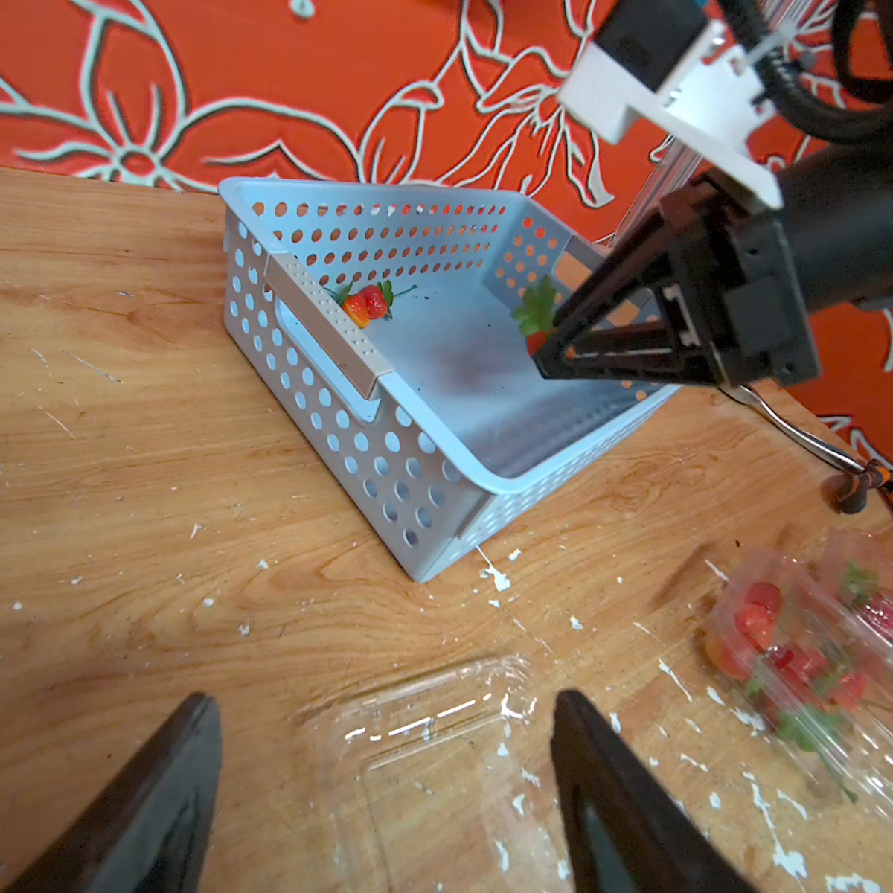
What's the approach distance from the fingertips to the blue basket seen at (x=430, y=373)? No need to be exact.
I'd say 27 cm.
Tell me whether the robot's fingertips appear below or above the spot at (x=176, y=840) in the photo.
The robot's fingertips appear above the spot at (x=176, y=840) in the photo.
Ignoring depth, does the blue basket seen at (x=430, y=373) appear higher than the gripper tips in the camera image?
Yes.
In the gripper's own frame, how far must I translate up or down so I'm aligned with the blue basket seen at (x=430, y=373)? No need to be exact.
Move 4 cm down.
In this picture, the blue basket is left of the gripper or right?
That's right.
